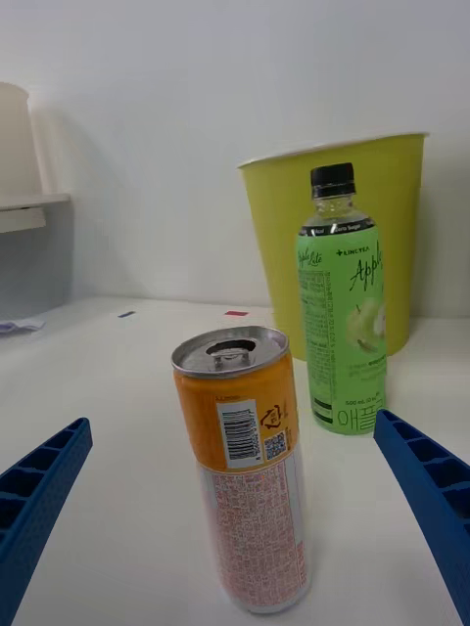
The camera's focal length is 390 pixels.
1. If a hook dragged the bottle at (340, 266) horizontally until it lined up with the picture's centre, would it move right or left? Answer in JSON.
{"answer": "left"}
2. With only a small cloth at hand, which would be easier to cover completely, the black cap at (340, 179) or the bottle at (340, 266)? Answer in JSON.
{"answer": "the black cap"}
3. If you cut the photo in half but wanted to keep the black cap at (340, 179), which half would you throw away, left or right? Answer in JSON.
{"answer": "left"}
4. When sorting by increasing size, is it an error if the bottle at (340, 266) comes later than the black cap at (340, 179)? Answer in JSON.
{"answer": "no"}
